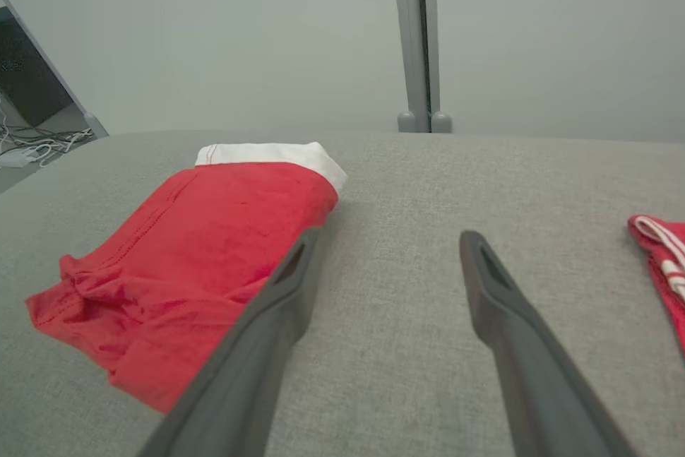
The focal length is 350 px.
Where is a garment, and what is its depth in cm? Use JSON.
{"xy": [145, 304], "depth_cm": 16.9}
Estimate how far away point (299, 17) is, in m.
0.62
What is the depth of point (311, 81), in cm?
70.4
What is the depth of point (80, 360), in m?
0.21
